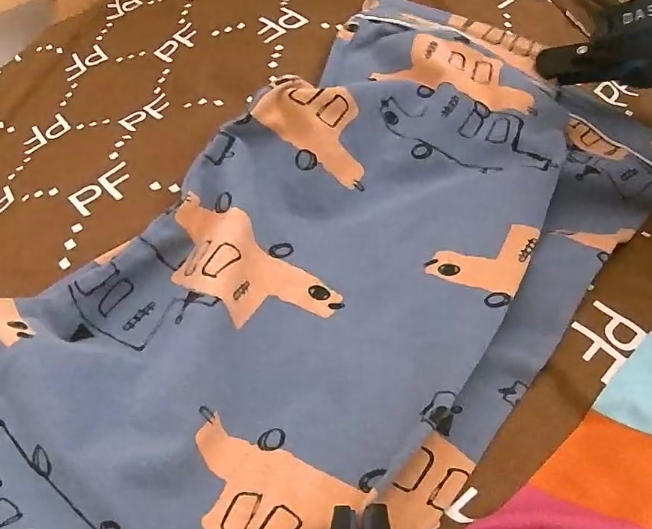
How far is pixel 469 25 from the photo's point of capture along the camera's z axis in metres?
0.335

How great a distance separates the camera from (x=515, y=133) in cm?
27.0

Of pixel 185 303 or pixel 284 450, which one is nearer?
pixel 284 450

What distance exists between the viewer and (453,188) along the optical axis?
0.827 ft

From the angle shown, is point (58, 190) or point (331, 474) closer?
point (331, 474)

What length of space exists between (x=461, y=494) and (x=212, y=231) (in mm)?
145

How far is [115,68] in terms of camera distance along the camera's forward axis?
35.4 cm

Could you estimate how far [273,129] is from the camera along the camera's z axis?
261 mm

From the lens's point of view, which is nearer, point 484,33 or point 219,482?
point 219,482

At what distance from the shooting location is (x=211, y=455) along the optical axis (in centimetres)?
17.0

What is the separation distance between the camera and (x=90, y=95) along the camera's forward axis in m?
0.338

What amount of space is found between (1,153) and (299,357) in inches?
9.81

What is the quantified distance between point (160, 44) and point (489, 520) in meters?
0.351

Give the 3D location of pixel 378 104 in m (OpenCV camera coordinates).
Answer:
(0.025, -0.082, 0.275)

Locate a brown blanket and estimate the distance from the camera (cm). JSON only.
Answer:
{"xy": [12, 166], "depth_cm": 29.7}

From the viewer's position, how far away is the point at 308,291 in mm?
217

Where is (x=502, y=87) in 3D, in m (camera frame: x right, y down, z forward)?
(0.094, -0.101, 0.287)

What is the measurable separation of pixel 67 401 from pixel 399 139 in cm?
19.0
